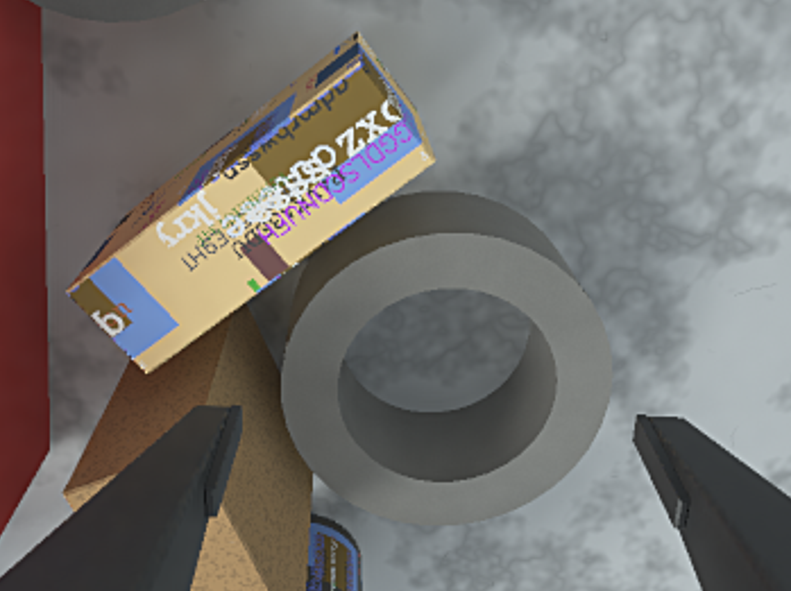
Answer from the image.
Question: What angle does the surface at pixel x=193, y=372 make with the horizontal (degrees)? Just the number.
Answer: 90

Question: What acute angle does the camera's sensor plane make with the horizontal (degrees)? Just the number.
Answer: 24

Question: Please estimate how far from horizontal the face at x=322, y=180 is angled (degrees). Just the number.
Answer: 0

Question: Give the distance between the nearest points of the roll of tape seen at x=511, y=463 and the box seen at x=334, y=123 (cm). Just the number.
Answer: 1.8

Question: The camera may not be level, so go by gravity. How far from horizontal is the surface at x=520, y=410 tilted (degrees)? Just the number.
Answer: 90

